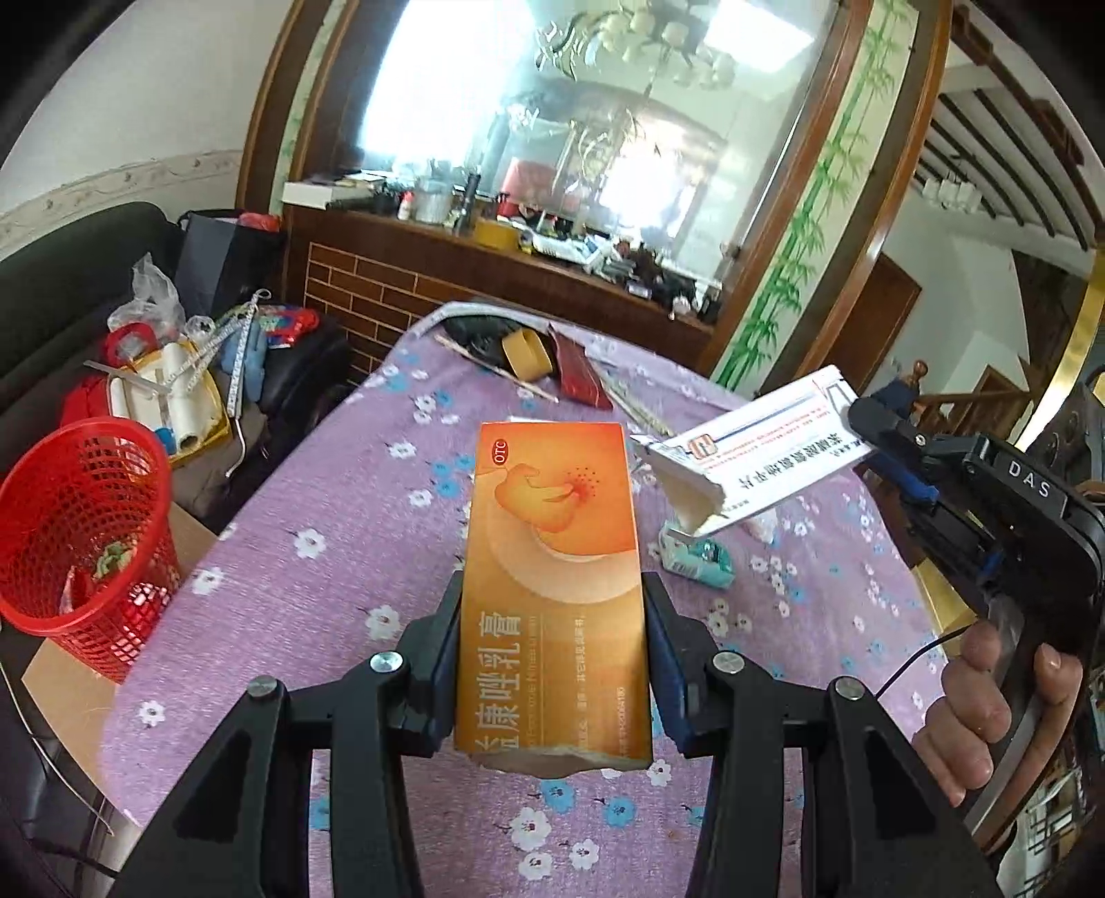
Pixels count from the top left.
**Question:** width check, the orange ointment box @ x=552, y=573 vs 22 millimetres: is it wider
**Answer:** yes

**Question:** Please tell me whether the purple flowered table @ x=331, y=524 or the wooden counter @ x=498, y=283 is farther from the camera.
**Answer:** the wooden counter

**Question:** what is distance between the orange ointment box @ x=552, y=573 and the wooden counter @ x=498, y=283
Measure in mm. No need to be exact. Write numbers in words.
**Answer:** nine hundred two millimetres

